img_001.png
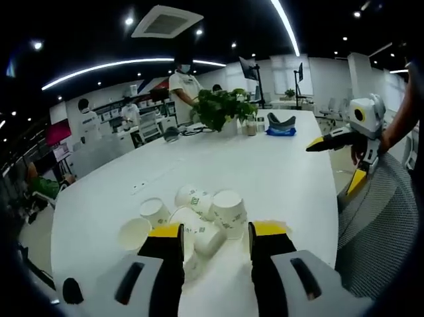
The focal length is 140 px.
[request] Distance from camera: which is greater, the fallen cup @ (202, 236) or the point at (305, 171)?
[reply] point at (305, 171)
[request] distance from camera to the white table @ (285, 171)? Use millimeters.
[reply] 413
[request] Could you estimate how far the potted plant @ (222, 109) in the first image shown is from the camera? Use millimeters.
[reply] 726
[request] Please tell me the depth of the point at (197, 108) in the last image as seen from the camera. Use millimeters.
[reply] 774
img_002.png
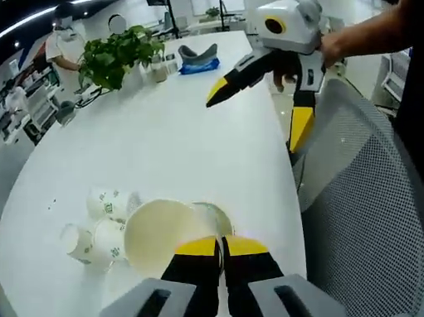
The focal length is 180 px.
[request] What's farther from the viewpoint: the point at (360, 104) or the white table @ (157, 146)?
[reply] white table @ (157, 146)
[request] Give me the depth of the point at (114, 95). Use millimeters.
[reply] 725
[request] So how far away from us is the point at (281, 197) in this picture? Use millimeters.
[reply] 275
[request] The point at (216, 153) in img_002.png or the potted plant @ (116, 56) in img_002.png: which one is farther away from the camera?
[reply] potted plant @ (116, 56) in img_002.png
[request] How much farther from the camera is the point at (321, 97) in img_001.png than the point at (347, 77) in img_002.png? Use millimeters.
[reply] 1728
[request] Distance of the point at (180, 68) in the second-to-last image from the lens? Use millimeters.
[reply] 1355
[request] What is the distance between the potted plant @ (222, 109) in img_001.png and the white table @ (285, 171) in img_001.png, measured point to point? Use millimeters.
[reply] 479
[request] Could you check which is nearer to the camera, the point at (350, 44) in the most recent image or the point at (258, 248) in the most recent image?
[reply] point at (258, 248) in the most recent image
